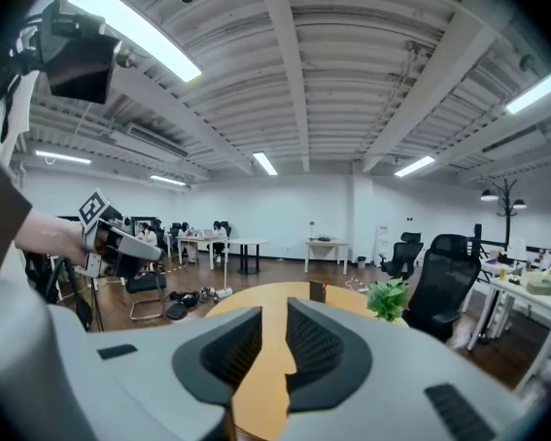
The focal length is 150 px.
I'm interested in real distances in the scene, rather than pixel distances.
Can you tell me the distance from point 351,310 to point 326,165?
4.146 metres

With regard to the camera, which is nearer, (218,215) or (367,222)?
(367,222)

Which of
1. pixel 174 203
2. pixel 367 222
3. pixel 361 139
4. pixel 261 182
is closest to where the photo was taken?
pixel 361 139

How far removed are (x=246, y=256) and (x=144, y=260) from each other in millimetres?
3157

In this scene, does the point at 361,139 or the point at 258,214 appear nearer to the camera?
the point at 361,139

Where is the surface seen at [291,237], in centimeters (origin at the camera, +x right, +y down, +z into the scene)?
(46.7, 50.9, 435.3)

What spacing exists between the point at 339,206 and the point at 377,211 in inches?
46.53

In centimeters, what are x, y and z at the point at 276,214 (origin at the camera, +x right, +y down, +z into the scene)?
(3.0, -19.3, 443.9)

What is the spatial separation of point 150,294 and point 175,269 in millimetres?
1448

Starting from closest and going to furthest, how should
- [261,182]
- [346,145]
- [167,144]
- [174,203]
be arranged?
[167,144], [346,145], [261,182], [174,203]

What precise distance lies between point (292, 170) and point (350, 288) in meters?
3.470

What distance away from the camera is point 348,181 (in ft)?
13.015

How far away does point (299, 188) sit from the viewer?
14.023 feet

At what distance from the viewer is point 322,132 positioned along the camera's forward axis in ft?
8.754

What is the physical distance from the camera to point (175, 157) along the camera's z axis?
113.79 inches

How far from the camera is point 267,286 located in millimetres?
1036

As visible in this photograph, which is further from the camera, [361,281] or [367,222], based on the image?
[367,222]

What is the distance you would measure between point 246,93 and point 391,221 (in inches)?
185.13

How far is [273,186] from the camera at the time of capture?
4.443 metres

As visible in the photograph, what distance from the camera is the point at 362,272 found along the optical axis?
3.161 metres

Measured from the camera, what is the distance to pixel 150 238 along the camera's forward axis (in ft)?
8.659

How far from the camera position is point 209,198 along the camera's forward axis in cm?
495.9

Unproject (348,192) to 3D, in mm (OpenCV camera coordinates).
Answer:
(2105, -814, 3974)
